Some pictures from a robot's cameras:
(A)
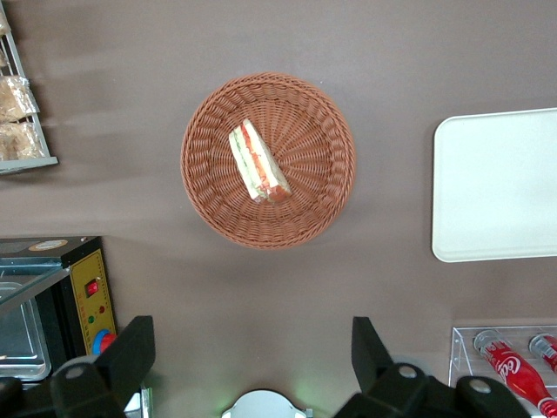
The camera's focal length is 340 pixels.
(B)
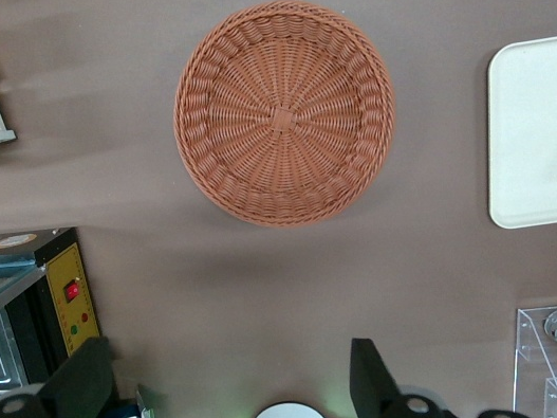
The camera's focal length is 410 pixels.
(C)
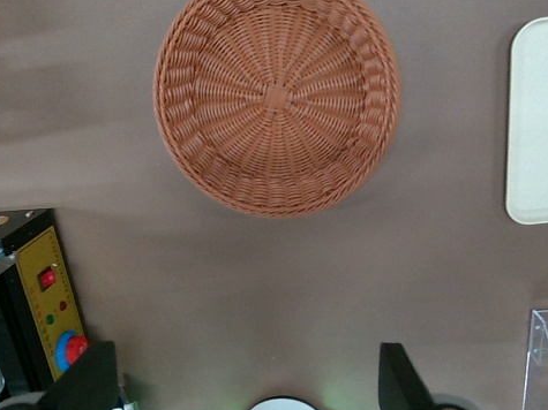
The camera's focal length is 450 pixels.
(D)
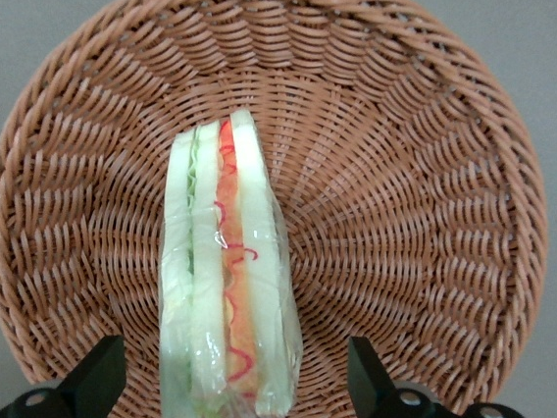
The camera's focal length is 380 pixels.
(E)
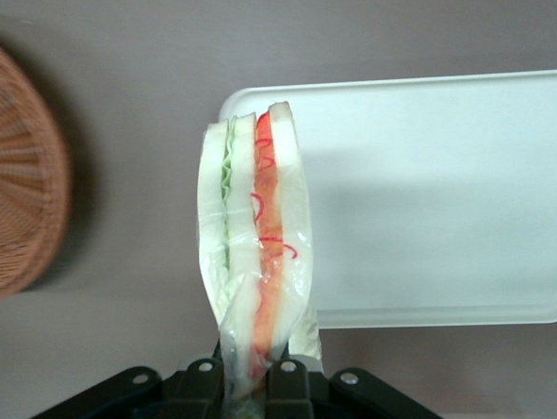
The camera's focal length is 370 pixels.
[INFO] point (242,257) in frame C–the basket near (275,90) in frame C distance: 24.8 cm
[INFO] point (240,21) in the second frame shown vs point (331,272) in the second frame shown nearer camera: point (240,21) in the second frame shown
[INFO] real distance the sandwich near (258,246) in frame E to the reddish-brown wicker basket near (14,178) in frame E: 36.9 cm
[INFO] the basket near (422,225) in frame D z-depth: 23.5 cm
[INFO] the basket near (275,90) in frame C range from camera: 56.5 cm
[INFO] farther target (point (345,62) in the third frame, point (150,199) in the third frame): point (150,199) in the third frame
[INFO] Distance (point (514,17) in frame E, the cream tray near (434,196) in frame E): 17.6 cm
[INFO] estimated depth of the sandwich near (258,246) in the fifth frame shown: 14.6 cm
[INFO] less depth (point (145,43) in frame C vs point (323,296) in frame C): point (145,43) in frame C
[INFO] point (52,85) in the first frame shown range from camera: 60.5 cm
